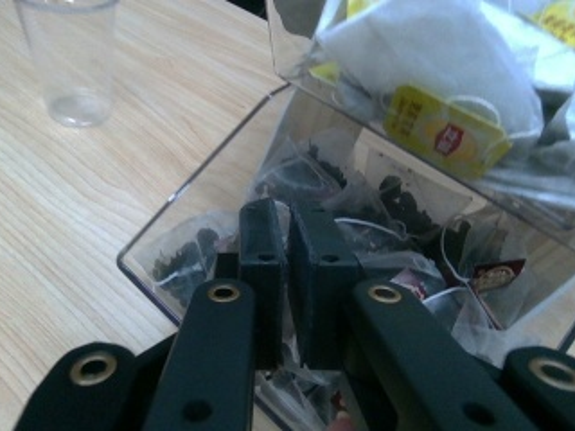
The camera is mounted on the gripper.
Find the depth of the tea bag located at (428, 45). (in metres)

0.092 metres or so.

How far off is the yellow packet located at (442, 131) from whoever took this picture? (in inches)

I'd estimate 4.3 inches.

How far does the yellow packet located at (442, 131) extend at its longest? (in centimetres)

3.2 centimetres or so.

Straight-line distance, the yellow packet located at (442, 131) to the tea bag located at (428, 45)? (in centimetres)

It comes to 2.6 centimetres.

